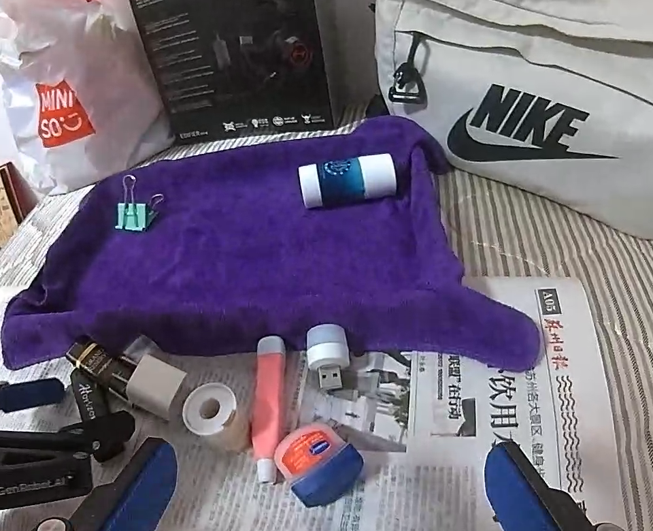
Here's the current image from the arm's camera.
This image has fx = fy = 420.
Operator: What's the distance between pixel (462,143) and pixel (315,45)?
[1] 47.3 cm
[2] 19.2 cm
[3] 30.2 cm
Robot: 2
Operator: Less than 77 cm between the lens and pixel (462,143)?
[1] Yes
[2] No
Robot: 1
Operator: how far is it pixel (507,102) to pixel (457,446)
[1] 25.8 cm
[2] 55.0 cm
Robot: 1
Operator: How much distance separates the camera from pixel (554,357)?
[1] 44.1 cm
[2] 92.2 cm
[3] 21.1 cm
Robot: 3
